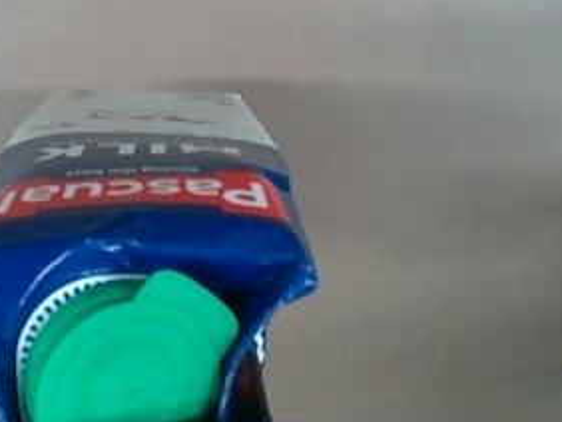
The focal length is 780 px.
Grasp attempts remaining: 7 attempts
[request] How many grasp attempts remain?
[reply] There are 7 grasp attempts remaining.
[request] How much distance separates the camera from the milk @ (140, 211)? Answer in cm. No need to be exact. Answer in JSON.
[reply] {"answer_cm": 12}
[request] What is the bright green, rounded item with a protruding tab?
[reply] It is the cap of a carton.
[request] Next, the distance between the milk @ (140, 211) and pixel (351, 371). Answer in cm. No need to be exact. Answer in JSON.
[reply] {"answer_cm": 38}
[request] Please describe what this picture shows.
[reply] The picture shows a predominantly blue Pascual milk carton with a green cap, seen upside down against a plain, greyish-beige surface.
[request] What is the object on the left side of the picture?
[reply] A milk carton
